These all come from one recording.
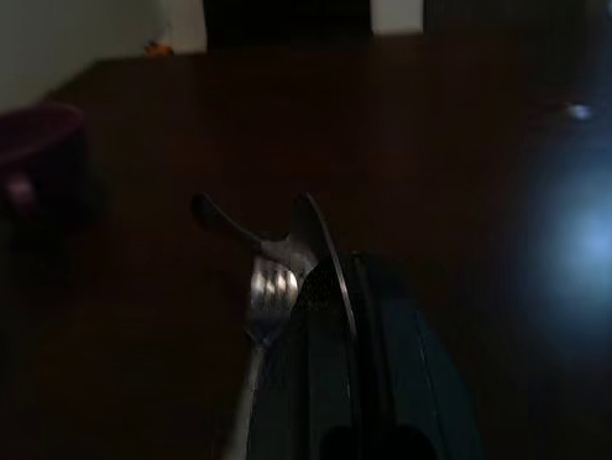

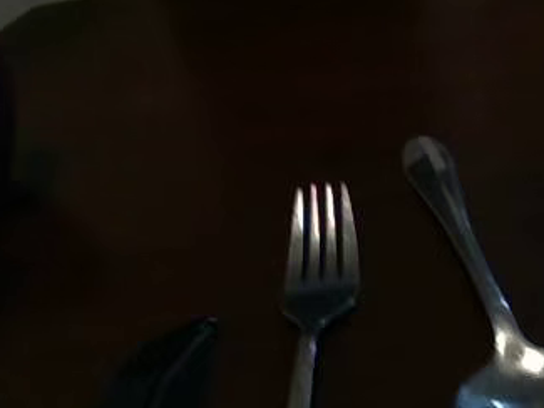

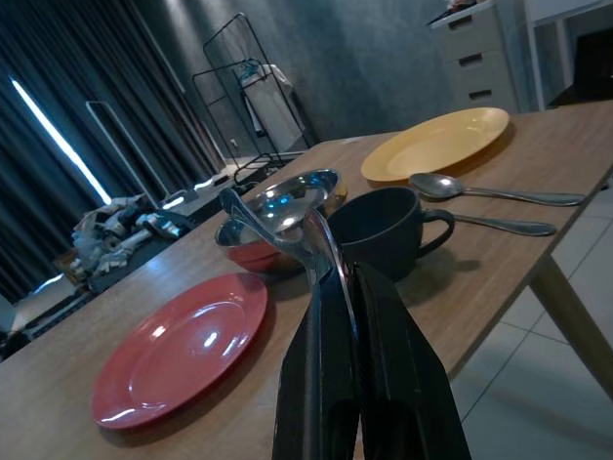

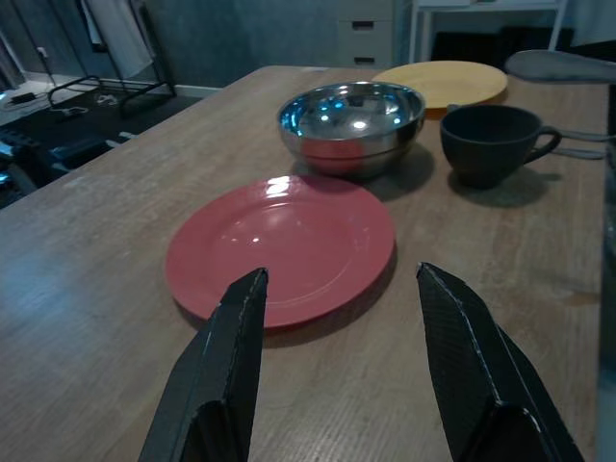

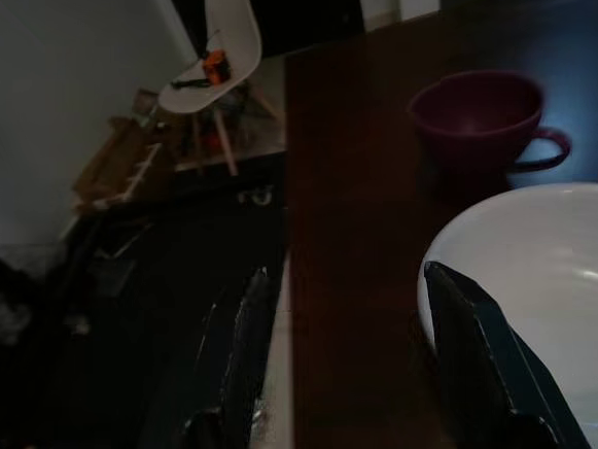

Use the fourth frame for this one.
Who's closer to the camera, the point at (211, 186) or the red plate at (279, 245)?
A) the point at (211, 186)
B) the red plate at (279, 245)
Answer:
B
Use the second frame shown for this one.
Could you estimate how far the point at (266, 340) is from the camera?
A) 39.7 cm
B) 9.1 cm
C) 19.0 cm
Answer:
C
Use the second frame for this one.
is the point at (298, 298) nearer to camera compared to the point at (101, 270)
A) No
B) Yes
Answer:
B
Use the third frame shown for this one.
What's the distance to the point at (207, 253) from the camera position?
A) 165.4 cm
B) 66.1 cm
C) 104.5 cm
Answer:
B
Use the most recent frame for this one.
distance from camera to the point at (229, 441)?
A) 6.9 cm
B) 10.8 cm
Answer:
A
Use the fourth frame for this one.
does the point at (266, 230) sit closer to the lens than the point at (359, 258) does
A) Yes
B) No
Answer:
B
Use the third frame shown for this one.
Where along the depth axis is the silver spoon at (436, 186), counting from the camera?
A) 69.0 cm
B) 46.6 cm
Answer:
B
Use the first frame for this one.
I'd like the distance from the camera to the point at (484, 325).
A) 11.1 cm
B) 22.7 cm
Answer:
B
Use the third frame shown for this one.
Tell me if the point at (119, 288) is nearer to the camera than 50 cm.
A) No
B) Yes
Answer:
A
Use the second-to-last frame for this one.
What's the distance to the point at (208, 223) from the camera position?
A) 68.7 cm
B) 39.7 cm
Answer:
B
